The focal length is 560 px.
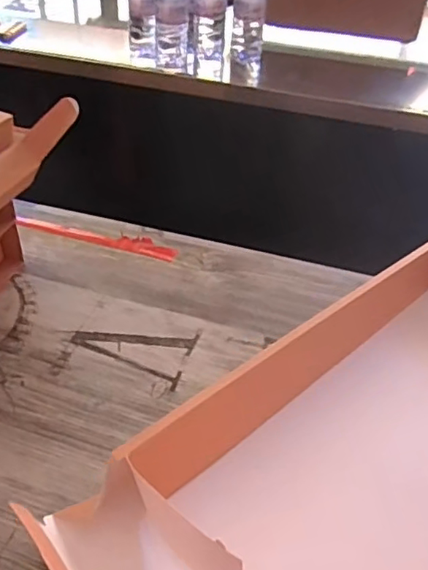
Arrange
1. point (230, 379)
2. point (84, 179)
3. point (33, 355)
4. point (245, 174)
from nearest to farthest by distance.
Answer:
point (230, 379)
point (33, 355)
point (245, 174)
point (84, 179)

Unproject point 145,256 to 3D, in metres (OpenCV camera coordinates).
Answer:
(-0.091, -0.038, 0.748)

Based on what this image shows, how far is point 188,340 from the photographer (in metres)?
0.631

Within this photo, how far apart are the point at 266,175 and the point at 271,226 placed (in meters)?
0.113

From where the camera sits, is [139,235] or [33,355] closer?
[33,355]

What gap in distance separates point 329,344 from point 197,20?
72.0 centimetres

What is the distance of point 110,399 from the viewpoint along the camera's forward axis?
1.846 feet

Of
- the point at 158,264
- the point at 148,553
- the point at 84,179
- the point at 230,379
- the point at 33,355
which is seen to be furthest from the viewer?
the point at 84,179

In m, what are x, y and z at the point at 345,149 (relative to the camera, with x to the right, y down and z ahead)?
(0.244, -0.252, 1.073)

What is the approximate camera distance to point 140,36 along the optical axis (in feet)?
3.430

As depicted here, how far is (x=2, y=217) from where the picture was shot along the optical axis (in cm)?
65.8

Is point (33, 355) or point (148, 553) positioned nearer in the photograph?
point (148, 553)

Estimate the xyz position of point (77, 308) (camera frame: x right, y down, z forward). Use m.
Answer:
(-0.164, 0.028, 0.668)

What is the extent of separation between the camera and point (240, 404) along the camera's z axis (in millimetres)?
516

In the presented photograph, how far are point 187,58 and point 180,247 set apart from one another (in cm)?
47.8

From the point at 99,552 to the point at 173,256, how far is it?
0.408 m

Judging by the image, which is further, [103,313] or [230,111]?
[230,111]

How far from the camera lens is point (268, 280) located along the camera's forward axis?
0.714m

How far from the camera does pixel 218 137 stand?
124.6 centimetres

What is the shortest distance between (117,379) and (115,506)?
0.530 feet

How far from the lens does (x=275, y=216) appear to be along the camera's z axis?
1238mm

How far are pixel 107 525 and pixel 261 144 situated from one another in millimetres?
922

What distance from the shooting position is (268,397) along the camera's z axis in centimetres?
53.9
